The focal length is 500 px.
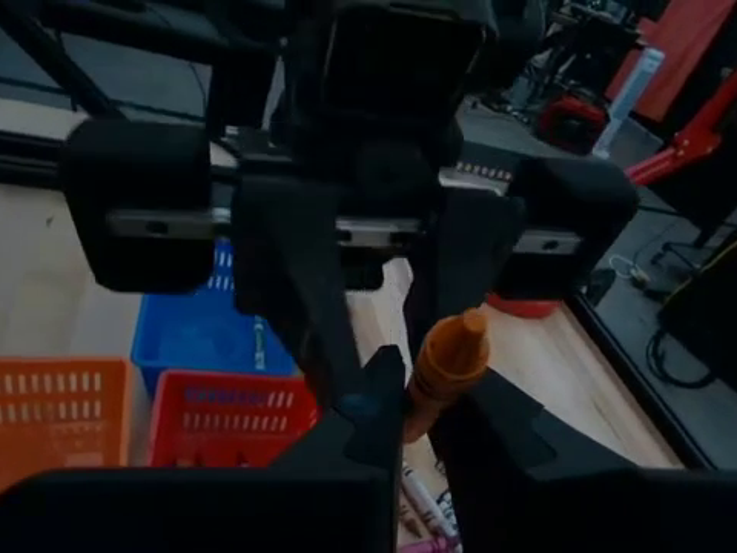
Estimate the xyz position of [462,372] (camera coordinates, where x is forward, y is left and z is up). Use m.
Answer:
(0.079, -0.015, -0.015)

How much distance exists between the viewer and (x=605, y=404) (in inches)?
21.20

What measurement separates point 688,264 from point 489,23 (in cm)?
310.5

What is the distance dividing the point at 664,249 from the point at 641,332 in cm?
97.6

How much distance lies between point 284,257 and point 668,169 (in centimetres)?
61.3

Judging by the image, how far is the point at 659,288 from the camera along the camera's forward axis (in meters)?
2.58

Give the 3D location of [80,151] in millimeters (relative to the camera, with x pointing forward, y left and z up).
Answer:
(139, 81, 35)

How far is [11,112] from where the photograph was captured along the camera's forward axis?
57.9 centimetres

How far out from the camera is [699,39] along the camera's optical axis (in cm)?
404.8

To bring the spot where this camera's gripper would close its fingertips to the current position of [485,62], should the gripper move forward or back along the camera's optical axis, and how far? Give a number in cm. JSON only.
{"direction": "forward", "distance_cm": 4.0}

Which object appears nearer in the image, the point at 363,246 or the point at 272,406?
the point at 363,246

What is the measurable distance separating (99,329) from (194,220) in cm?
30.2

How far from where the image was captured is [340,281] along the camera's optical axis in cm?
14.1

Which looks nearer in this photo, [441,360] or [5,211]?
[441,360]

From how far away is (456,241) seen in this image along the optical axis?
0.505ft

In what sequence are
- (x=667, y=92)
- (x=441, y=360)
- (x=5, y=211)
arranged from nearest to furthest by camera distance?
(x=441, y=360) → (x=5, y=211) → (x=667, y=92)

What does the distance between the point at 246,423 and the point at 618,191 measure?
297mm

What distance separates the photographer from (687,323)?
219.4 centimetres

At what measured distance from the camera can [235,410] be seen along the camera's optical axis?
1.180 feet

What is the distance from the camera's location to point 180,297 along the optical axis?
0.46 m

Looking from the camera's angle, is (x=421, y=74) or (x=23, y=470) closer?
(x=421, y=74)

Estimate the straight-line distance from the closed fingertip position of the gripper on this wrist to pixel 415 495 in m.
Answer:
0.31

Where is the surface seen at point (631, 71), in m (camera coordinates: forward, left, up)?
(3.780, -2.014, 1.567)

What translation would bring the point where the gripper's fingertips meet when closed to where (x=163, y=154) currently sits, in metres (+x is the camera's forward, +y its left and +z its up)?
(0.036, 0.071, 0.055)

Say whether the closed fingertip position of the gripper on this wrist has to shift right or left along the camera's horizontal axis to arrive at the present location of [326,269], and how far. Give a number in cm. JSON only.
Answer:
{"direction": "left", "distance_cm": 2.3}

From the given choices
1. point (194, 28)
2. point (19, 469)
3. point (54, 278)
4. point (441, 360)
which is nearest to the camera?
point (441, 360)

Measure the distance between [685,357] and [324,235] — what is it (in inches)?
96.86
